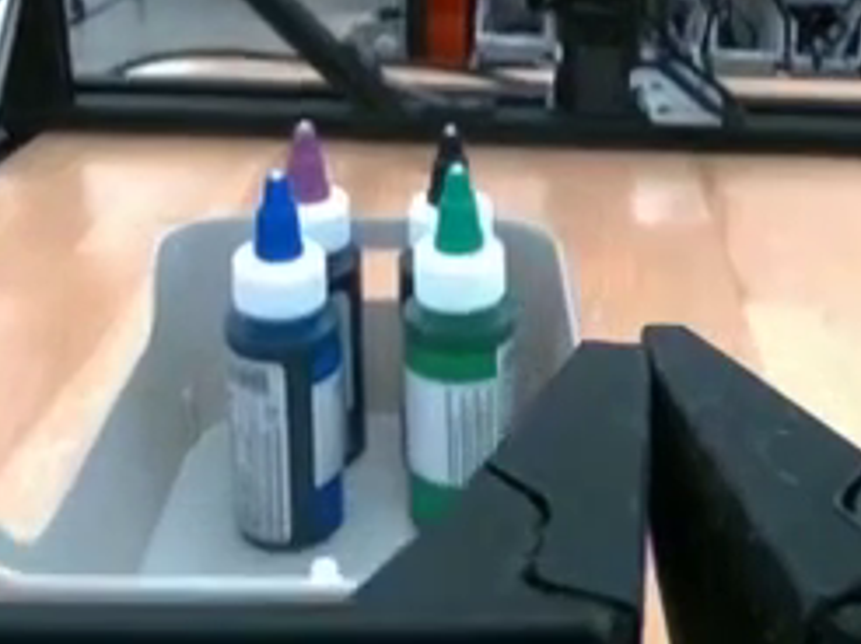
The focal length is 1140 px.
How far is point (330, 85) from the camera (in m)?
0.719
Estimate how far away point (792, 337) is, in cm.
49.7
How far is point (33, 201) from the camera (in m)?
0.620
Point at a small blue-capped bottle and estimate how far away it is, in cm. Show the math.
Location: (288, 365)
Edges: (278, 173), (291, 547)
Span in the image = sqrt((291 - 278)**2 + (547 - 173)**2) = 374 px
Actual span ~ 11.8 cm
Depth = focal length * actual span / span in the image = 1140 * 11.8 / 374 = 36.0 cm
